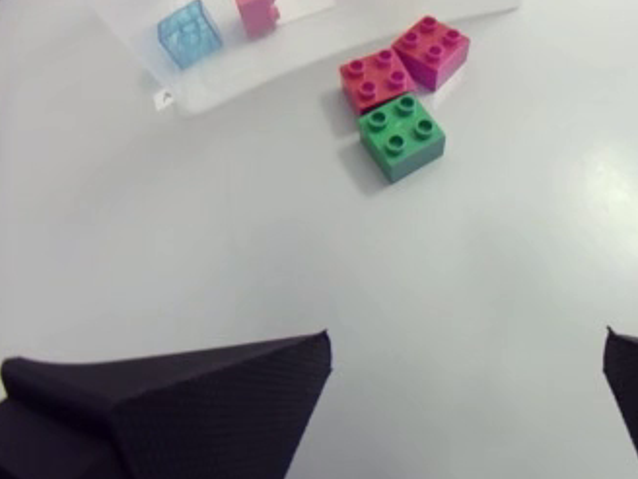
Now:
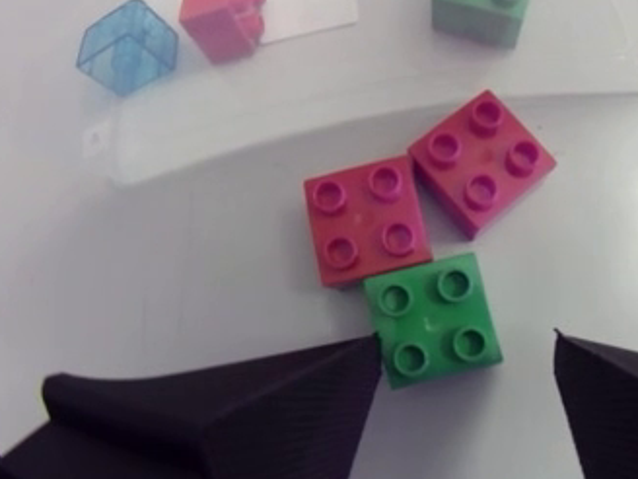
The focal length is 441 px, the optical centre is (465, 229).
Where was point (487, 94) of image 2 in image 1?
[426, 16]
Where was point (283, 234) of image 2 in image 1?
[320, 109]
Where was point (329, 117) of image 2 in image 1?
[334, 50]
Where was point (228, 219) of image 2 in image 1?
[282, 110]
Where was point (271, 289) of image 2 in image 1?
[319, 137]
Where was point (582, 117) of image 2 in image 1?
[476, 26]
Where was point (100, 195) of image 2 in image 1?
[174, 127]
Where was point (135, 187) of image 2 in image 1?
[205, 114]
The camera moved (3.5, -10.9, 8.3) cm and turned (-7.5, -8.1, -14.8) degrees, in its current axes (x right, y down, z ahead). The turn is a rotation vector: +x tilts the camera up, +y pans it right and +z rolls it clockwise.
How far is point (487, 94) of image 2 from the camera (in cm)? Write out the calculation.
Same point in image 1: (426, 16)
Lens distortion: too large to triangulate
Depth by eye ≈ 12.8 cm
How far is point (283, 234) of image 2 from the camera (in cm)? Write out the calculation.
Same point in image 1: (320, 109)
Lens distortion: too large to triangulate
Depth by eye ≈ 13.6 cm
